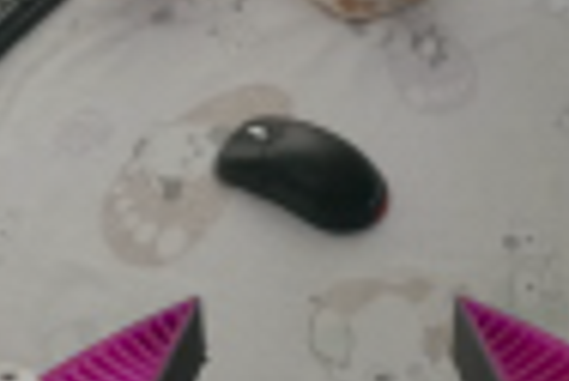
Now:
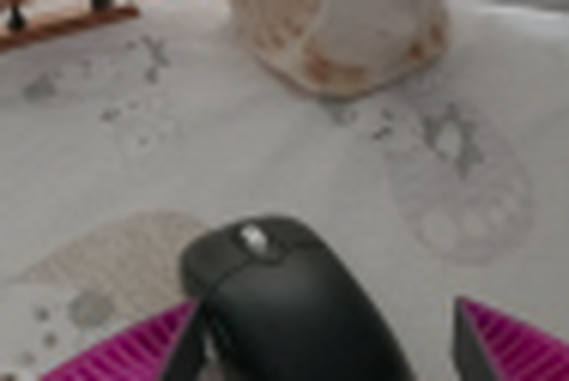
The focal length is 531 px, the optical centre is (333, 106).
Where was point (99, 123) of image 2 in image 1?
[208, 37]
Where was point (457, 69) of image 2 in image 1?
[438, 4]
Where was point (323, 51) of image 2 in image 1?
out of view
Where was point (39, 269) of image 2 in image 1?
[186, 116]
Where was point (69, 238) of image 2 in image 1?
[202, 100]
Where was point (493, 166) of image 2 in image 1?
[454, 64]
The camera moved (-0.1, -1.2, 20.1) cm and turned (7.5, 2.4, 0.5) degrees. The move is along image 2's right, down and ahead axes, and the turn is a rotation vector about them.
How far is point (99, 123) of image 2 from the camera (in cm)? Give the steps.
Match in image 1: (208, 37)
Lens distortion: too large to triangulate
Depth by eye ≈ 29.8 cm
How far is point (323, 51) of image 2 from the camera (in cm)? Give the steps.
Match in image 1: out of view, so can't triangulate
Depth by eye ≈ 34.0 cm
